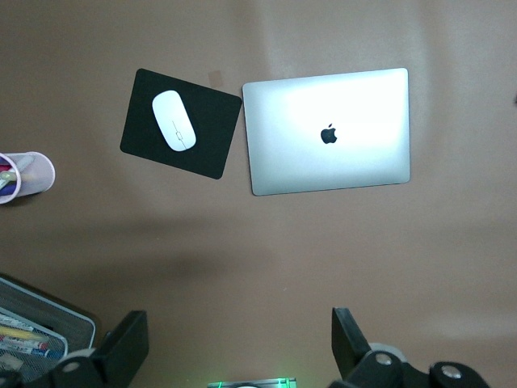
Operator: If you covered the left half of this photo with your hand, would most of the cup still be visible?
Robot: no
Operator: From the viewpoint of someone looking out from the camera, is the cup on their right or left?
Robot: left
